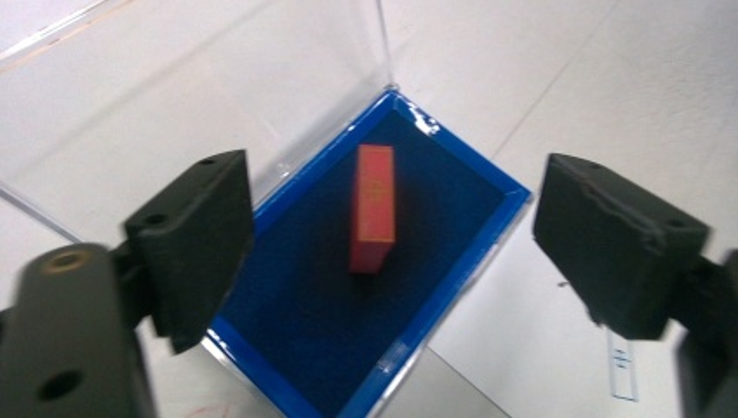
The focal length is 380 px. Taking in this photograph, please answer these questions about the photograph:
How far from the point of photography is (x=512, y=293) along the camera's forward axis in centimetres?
16.6

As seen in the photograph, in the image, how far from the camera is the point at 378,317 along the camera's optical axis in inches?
5.61

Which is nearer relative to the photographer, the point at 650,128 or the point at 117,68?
the point at 117,68

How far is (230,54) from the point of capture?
0.201m

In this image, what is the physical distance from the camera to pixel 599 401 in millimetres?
152

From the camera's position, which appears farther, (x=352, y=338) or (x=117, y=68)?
(x=117, y=68)

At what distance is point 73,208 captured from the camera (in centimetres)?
16.1

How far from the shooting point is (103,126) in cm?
17.7

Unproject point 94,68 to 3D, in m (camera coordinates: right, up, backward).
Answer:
(-0.138, 0.070, -0.188)

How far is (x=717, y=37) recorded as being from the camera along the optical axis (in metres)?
0.249

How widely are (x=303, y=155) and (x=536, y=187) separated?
11.7cm

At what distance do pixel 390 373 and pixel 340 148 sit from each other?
3.68 inches

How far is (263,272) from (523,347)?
0.111 metres

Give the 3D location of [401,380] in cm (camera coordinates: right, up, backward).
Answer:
(1.3, -6.7, -14.8)

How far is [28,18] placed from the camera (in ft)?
0.654

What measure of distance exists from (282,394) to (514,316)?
99 mm

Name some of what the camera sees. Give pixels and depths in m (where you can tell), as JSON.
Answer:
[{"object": "small red block", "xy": [373, 209]}, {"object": "shallow blue-lined tray", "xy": [296, 305], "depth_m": 0.142}]

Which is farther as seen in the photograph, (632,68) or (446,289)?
(632,68)
